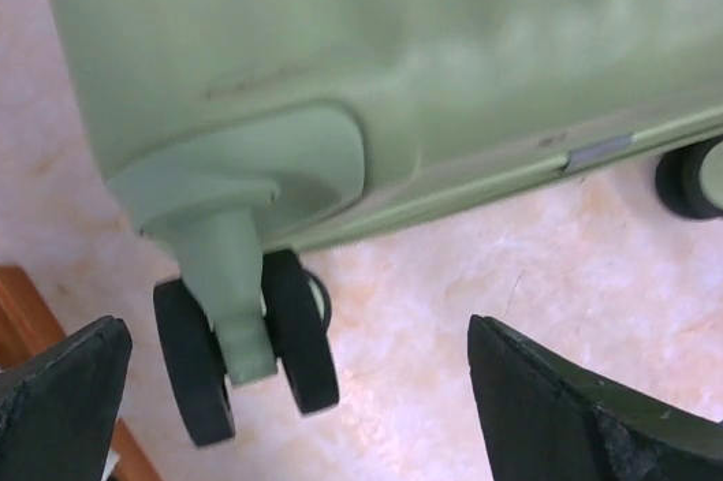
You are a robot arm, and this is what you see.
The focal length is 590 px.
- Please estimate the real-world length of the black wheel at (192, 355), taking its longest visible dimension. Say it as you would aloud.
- Fifty-four millimetres
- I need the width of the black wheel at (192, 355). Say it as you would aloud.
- Seventeen millimetres
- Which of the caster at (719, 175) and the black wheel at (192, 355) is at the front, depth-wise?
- The black wheel
